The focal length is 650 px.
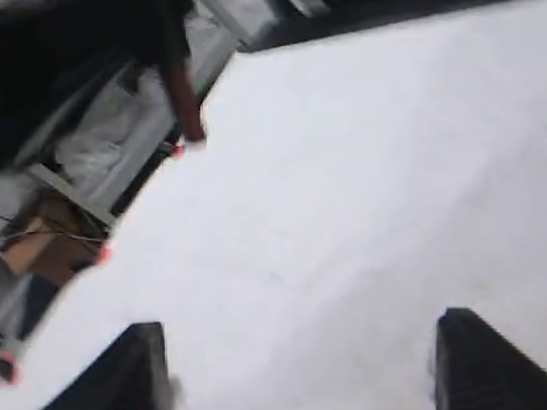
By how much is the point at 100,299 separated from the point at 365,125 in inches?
10.44

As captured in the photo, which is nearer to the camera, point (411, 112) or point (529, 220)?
point (529, 220)

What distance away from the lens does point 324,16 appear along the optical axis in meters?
0.608

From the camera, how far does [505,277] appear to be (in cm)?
33.6

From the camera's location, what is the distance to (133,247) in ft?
1.871

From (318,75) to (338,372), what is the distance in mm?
280

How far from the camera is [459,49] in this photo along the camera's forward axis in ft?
1.521

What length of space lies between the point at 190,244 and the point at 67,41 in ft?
0.988

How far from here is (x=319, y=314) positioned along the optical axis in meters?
0.397

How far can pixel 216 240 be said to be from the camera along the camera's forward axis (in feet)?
1.653

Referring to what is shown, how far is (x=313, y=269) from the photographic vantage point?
42.4cm

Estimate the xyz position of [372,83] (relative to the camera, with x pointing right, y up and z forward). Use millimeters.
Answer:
(77, 95, 501)

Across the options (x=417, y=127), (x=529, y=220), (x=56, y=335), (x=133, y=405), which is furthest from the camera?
(x=56, y=335)

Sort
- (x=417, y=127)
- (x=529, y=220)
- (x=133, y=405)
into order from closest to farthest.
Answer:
(x=133, y=405), (x=529, y=220), (x=417, y=127)

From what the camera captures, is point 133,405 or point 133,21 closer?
point 133,405

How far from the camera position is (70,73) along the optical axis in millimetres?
237

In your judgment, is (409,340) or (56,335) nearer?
(409,340)

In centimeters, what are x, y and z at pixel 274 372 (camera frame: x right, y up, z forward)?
(0.1, -10.0, 39.1)

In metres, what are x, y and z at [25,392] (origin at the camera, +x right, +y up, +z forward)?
(-0.201, -0.151, 0.539)

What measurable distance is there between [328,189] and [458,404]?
13.84 inches

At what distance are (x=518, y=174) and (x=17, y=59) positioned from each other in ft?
0.891

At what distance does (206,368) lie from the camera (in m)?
0.427

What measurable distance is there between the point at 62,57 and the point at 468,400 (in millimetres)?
187
